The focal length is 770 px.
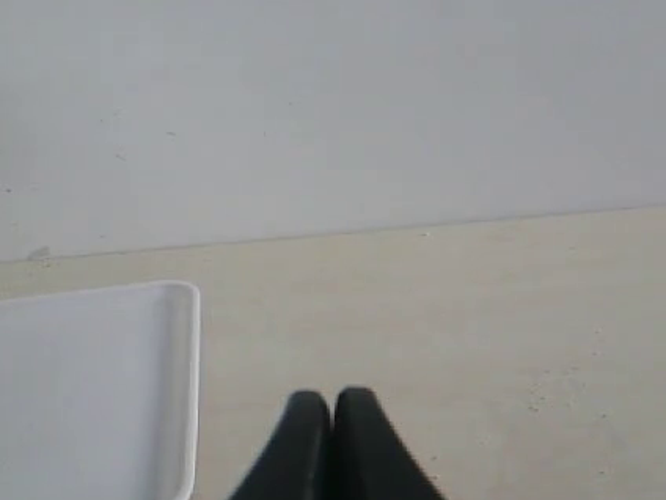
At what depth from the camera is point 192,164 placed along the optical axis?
658 millimetres

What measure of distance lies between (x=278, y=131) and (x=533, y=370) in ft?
0.962

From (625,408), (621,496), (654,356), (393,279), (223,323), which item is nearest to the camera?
(621,496)

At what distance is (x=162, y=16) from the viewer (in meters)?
0.599

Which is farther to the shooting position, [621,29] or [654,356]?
[621,29]

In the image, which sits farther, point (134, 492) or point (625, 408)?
point (625, 408)

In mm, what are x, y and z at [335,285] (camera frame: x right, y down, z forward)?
(2, 28, 609)

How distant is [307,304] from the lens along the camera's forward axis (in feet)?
1.917

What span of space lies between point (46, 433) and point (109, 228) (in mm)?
251

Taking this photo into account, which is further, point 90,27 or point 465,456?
point 90,27

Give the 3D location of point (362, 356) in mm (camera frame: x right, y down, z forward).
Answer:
(19, 71, 517)

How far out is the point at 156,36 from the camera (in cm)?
60.6

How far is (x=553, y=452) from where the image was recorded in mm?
422

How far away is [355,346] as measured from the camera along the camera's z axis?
1.730ft

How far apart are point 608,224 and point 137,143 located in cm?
41.0

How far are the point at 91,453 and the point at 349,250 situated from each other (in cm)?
28.8

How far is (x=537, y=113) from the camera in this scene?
2.152ft

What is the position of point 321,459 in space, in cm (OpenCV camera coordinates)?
(-0.1, 2.5, 9.3)

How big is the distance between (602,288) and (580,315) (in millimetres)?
45

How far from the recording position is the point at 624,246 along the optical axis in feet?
2.089

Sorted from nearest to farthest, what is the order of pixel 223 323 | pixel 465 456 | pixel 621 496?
pixel 621 496, pixel 465 456, pixel 223 323

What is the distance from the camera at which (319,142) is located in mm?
656

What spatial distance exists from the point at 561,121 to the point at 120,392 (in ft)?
1.378
